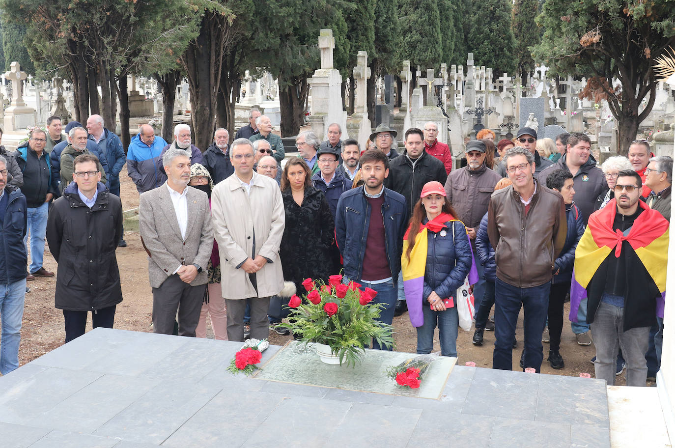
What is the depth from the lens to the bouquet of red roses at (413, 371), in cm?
381.8
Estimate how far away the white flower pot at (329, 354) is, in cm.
402.7
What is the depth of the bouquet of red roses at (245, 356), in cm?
400.4
